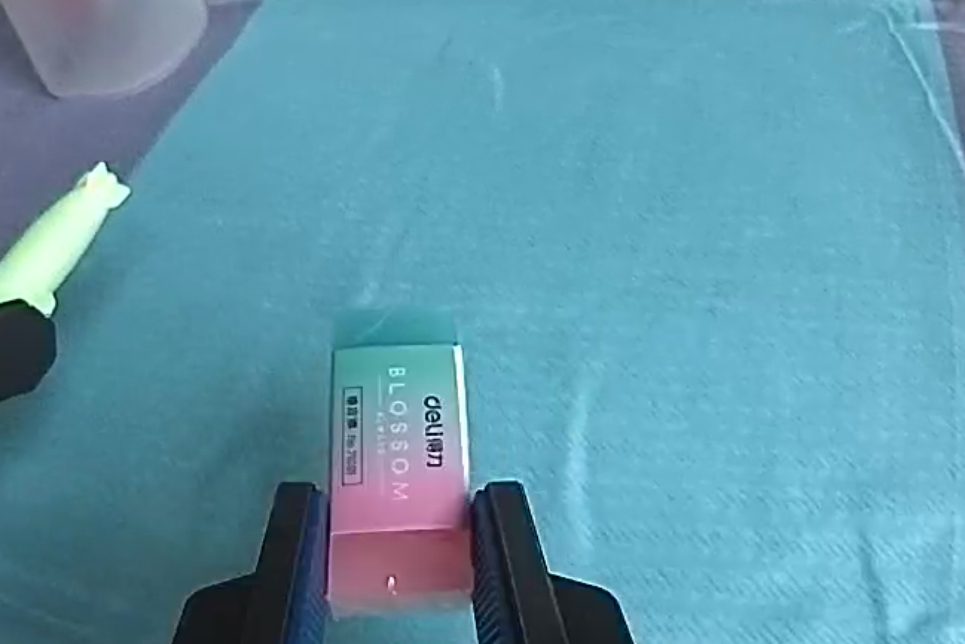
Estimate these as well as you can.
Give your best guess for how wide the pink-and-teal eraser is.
1.9 centimetres
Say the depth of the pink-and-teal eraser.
12.8 centimetres
